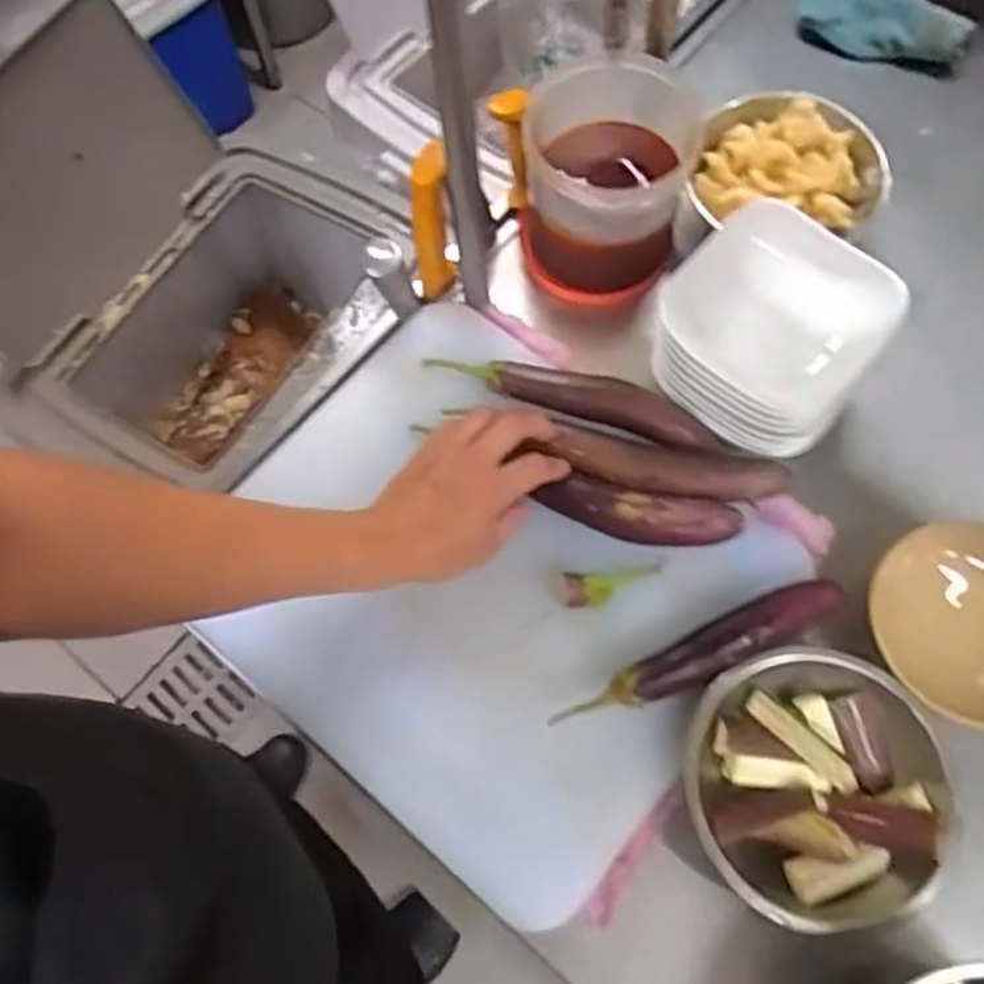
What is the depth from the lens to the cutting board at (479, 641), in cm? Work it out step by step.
Edges: (253, 472), (673, 783)
True size parallel to the image plane: about 39.5 cm
Apparent size = sqrt((673 - 253)^2 + (783 - 472)^2) = 523 px
Focal length: about 850 px
Distance from the camera = focal length * true size / apparent size = 850 * 39.5 / 523 = 64.2 cm
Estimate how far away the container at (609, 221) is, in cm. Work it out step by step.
Edges: (609, 56), (609, 294)
True size parallel to the image plane: about 20.5 cm
Apparent size = 294 - 56 = 238 px
Distance from the camera = focal length * true size / apparent size = 850 * 20.5 / 238 = 73.2 cm
